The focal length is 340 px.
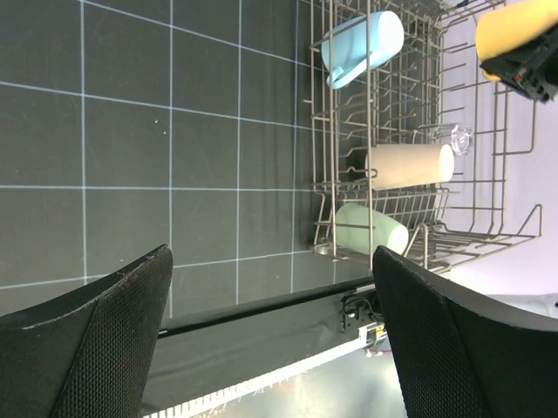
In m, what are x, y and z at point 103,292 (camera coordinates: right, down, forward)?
(-0.049, 0.022, 0.094)

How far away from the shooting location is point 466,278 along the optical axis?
877 millimetres

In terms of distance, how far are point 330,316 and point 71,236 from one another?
459 millimetres

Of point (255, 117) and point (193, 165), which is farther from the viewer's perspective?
point (255, 117)

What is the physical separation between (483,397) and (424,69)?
2.783 feet

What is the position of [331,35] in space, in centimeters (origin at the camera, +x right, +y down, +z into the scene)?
(7.9, -27.0, 52.2)

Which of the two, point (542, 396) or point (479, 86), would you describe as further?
point (479, 86)

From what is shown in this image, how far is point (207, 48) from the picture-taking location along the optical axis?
0.48m

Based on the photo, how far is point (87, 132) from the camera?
40.3cm

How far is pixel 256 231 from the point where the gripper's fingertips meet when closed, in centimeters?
40.4

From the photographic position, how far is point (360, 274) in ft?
2.32

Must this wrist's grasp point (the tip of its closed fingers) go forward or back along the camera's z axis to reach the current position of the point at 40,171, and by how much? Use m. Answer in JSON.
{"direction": "forward", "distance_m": 0.228}

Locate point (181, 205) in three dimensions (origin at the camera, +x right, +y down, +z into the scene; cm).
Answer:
(-13.6, -0.8, 47.5)

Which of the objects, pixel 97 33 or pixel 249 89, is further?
pixel 249 89

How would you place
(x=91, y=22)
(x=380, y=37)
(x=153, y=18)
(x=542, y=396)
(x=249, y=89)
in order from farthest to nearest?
(x=249, y=89), (x=380, y=37), (x=153, y=18), (x=91, y=22), (x=542, y=396)

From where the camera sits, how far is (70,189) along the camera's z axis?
395mm

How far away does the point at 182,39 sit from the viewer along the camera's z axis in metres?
0.46

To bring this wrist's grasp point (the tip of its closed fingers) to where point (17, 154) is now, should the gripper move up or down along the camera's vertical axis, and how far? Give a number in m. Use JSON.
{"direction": "up", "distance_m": 0.079}

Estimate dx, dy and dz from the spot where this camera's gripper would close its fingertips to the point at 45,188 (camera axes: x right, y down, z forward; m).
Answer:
(-0.260, -0.043, 0.232)

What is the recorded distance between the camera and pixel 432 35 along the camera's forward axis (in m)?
0.78

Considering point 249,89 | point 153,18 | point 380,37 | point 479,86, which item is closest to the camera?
point 153,18

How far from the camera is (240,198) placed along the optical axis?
529 mm

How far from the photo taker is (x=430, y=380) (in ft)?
0.32

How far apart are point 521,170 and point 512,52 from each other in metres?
0.33

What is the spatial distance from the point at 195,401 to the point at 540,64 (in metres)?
0.66

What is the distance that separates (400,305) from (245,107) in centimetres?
46.1

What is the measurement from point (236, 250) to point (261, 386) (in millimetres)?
237
